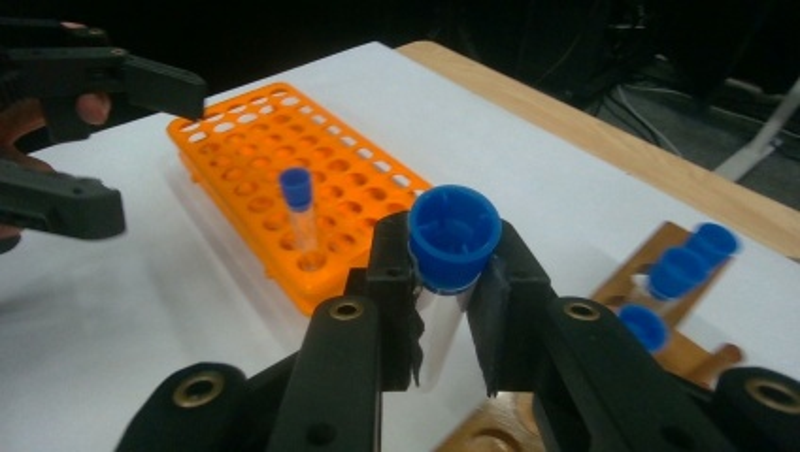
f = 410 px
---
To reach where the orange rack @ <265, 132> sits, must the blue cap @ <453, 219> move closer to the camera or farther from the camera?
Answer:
farther
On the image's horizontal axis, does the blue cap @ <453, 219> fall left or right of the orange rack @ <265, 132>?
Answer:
right
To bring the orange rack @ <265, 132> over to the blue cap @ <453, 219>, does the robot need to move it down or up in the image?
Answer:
down
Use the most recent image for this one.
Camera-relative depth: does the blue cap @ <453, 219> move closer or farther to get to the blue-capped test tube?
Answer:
farther
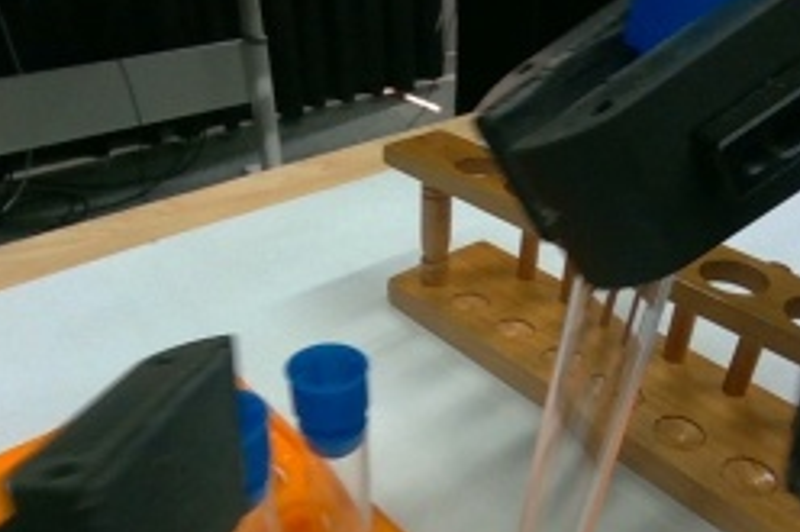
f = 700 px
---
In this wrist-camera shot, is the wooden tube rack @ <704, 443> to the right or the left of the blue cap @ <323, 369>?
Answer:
right
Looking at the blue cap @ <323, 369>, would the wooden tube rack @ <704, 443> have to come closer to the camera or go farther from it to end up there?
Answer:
closer
